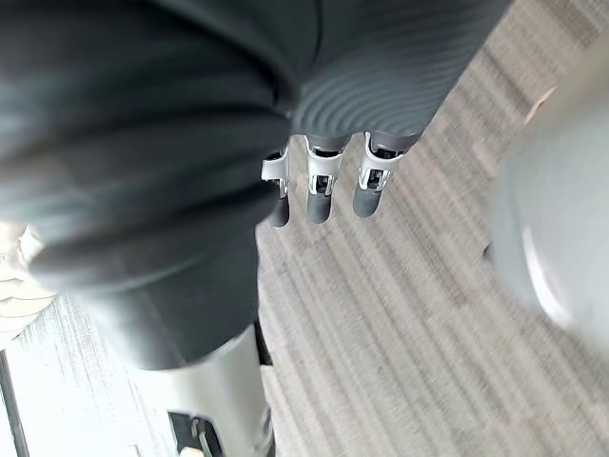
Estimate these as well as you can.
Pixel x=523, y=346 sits 50.1 cm from the camera.
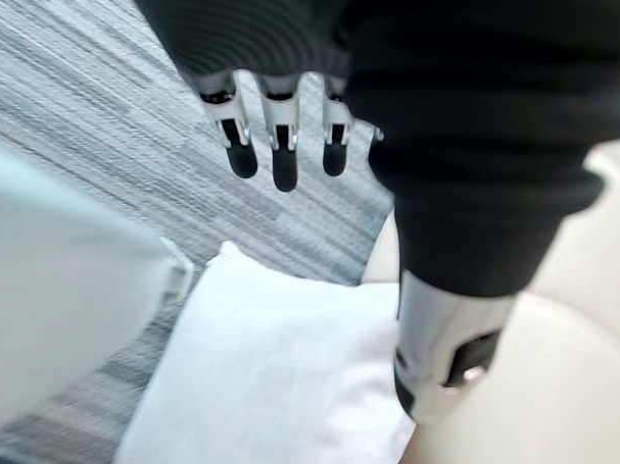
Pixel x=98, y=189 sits 44.2 cm from the camera.
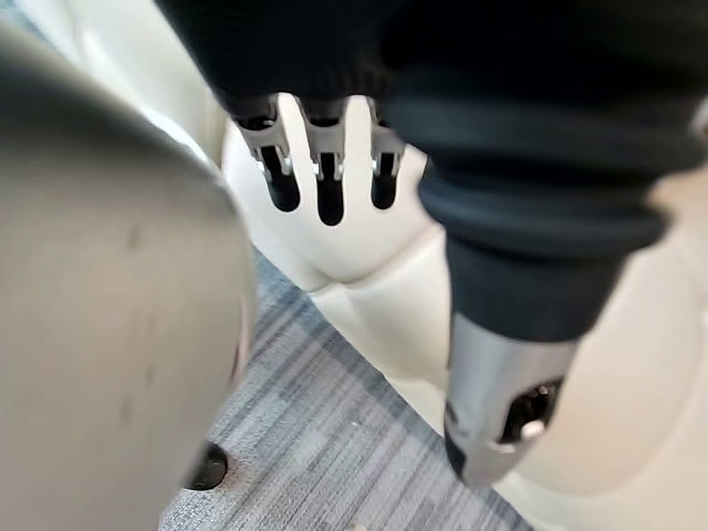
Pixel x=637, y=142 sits 5.2 cm from the camera.
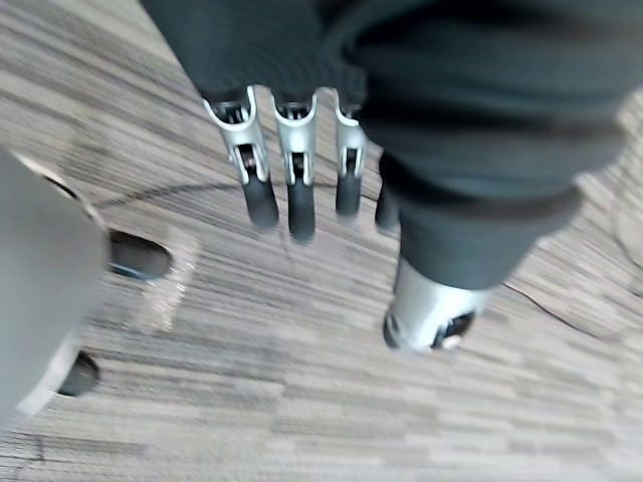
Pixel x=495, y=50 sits 7.1 cm from the camera.
